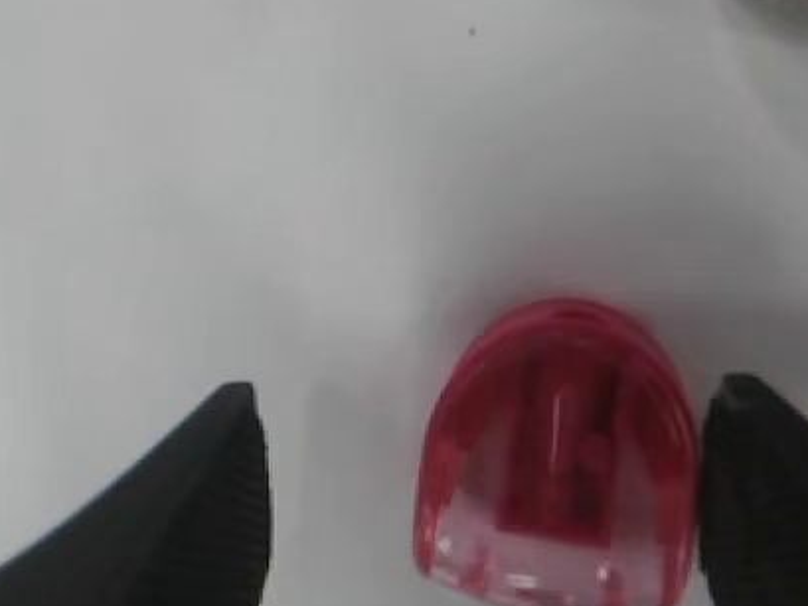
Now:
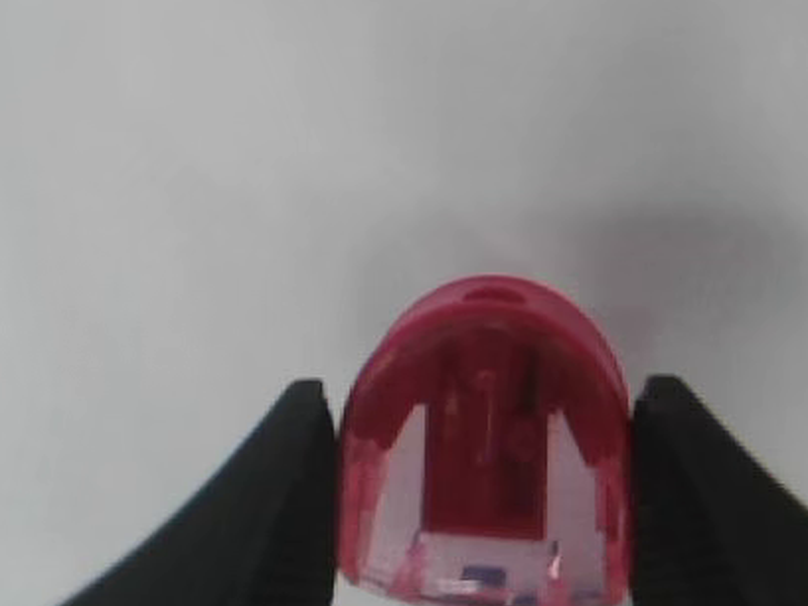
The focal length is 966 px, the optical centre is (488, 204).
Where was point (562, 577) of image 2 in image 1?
moved
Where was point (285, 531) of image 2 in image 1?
on the gripper
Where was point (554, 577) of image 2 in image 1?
moved
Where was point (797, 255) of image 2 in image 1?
out of view
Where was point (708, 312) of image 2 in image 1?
hidden
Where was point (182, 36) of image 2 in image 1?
[227, 254]
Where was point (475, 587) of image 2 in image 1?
moved
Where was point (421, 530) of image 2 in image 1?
moved
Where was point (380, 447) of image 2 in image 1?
moved
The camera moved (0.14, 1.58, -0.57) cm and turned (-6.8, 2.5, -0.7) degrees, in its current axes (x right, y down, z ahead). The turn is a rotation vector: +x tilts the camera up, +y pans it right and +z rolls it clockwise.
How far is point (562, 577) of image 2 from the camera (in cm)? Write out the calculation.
Match in image 1: it moved, so can't triangulate
Depth ~ 11.8 cm
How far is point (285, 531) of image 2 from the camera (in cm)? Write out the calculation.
Match in image 1: it moves with the camera, so can't triangulate
Depth ~ 8.8 cm
